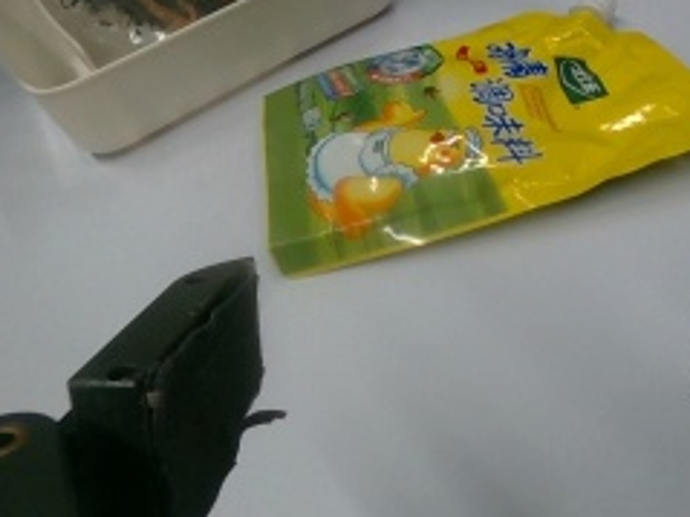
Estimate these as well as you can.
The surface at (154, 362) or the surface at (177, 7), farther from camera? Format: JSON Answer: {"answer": "surface at (177, 7)"}
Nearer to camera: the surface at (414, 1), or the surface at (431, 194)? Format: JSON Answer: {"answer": "surface at (431, 194)"}
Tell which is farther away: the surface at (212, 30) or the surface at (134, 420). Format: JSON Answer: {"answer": "surface at (212, 30)"}
